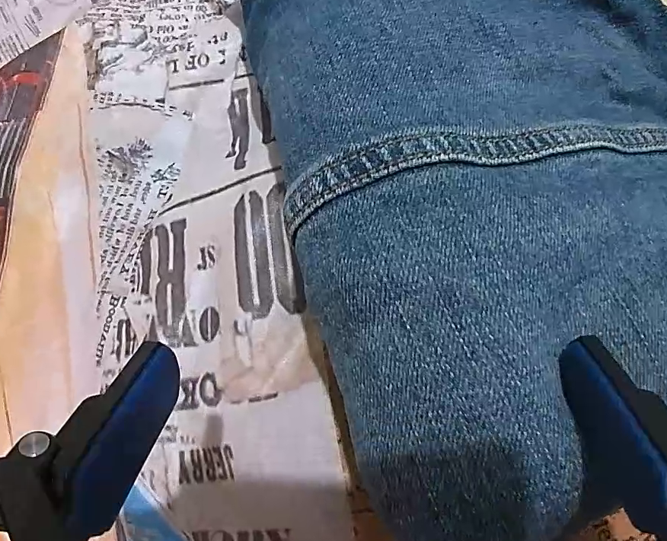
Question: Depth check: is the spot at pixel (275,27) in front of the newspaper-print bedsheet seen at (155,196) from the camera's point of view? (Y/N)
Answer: Y

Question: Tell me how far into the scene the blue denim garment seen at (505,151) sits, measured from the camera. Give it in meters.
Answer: 0.129 meters

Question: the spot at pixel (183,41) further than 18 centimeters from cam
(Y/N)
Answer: Y

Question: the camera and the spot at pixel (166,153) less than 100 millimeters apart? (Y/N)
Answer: N

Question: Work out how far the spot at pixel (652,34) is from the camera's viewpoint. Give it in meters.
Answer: 0.151 meters

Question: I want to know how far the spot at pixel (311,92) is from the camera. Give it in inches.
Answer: 5.9 inches

